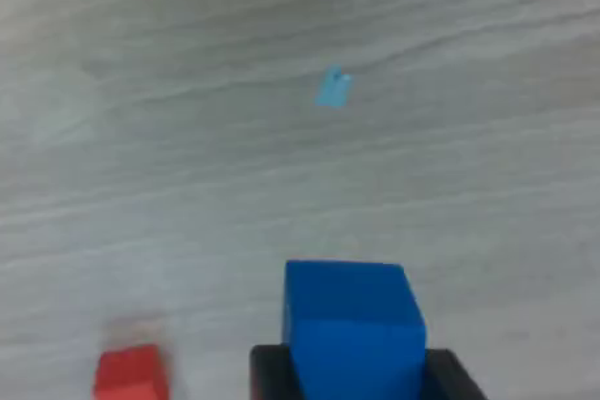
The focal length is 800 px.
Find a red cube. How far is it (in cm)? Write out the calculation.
Pixel: (132, 387)
Opposite edges: (94, 387), (167, 387)
Apparent span = 167 - 94 = 73 px
True span ≈ 3.1 cm
Depth = focal length × true span / apparent span = 800 × 3.1 / 73 = 34.0 cm
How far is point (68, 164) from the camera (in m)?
0.306
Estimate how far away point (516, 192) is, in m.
0.305
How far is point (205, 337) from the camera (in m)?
0.339
